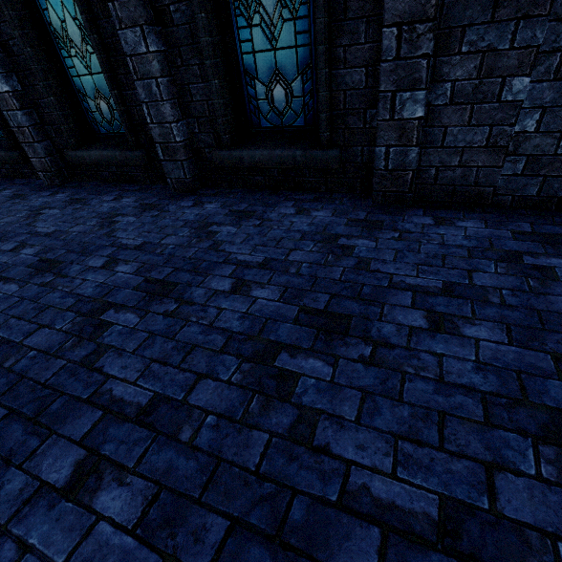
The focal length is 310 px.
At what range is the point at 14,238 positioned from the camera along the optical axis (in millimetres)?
3913

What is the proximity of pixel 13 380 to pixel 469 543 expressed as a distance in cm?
258

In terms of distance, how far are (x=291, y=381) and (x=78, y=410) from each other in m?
1.21

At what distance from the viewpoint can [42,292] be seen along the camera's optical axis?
281 centimetres

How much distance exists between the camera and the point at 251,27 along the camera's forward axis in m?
3.47

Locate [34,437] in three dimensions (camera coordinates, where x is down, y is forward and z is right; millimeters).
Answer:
(833, 1659, -1308)

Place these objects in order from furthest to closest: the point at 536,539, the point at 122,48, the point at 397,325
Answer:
the point at 122,48 → the point at 397,325 → the point at 536,539

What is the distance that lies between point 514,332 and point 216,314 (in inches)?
77.2

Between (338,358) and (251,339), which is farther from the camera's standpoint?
(251,339)

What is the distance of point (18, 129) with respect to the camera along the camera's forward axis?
523cm

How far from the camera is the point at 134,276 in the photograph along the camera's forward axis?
285 cm

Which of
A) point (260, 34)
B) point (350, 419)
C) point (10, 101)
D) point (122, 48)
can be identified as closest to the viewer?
point (350, 419)

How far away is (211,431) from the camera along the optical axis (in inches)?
61.5

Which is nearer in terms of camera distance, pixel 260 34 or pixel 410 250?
pixel 410 250

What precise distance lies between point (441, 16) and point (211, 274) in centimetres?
288

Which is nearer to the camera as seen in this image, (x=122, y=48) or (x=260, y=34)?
(x=260, y=34)

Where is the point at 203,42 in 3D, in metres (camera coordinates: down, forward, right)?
(-2.64, 3.43, -0.86)

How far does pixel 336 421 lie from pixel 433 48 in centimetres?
309

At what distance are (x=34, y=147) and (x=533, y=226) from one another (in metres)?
7.23

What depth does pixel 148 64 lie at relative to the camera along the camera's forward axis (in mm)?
3671

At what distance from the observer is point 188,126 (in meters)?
4.24

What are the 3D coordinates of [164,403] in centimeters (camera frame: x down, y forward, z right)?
(69, 173, -65)

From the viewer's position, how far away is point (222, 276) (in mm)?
2686
